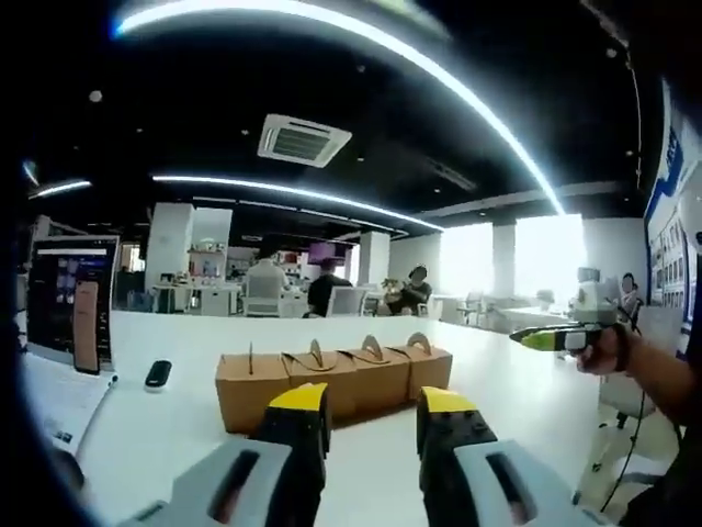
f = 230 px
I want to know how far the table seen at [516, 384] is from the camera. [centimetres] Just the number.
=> 40.7
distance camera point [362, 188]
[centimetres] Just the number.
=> 391.8
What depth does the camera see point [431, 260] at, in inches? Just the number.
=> 218.6
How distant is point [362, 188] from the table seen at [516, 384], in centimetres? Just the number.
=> 402.2
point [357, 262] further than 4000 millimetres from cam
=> Yes
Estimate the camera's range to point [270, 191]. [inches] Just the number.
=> 158.2
